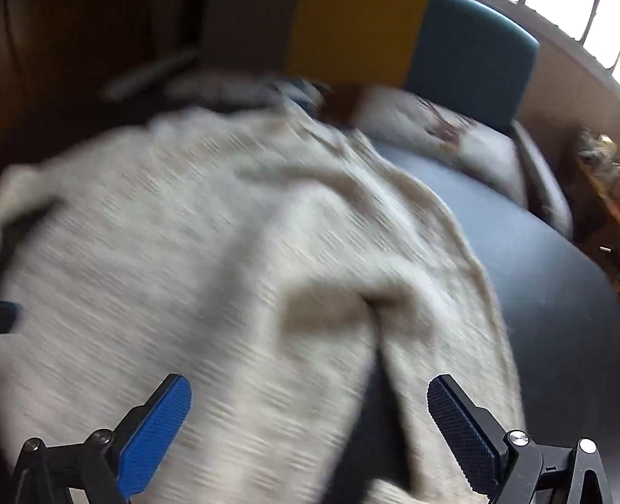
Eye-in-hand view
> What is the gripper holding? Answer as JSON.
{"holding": null}
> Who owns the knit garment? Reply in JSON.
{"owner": null, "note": "can't tell from the photo"}
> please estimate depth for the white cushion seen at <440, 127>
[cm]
Looks like 62.9 cm.
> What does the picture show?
A cream knit garment lies spread on a dark surface in front of a gripper, with a cushion and a blue and yellow backrest behind it.
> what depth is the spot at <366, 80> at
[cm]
The spot at <366, 80> sits about 76.6 cm away.
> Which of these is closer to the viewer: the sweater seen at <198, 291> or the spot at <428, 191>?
Should be the sweater seen at <198, 291>.
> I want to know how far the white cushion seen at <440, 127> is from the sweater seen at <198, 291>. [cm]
They're about 68.0 cm apart.
